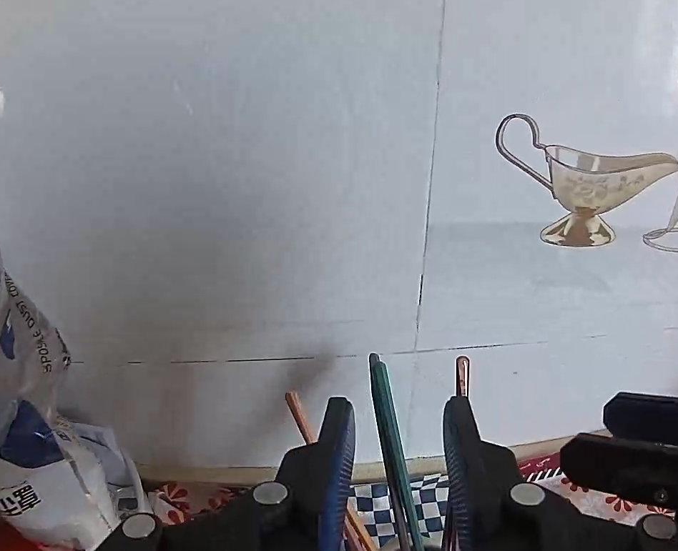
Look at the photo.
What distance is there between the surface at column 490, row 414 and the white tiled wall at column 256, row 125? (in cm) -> about 27.9 centimeters
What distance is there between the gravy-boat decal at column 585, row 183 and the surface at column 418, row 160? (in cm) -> about 10.3 centimeters
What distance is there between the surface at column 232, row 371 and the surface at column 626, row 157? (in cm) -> about 29.1 centimeters
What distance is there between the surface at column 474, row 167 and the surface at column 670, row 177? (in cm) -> about 14.0 centimeters
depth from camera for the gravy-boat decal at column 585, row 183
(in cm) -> about 22.4 centimeters
